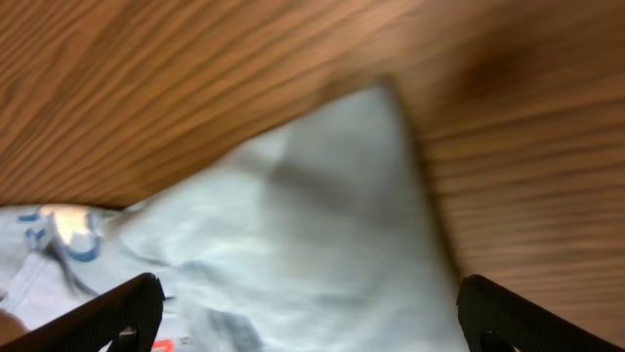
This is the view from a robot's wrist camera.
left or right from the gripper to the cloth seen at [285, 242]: left
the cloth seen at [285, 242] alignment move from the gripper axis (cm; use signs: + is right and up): [-1, -3]
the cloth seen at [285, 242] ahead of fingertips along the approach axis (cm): 6
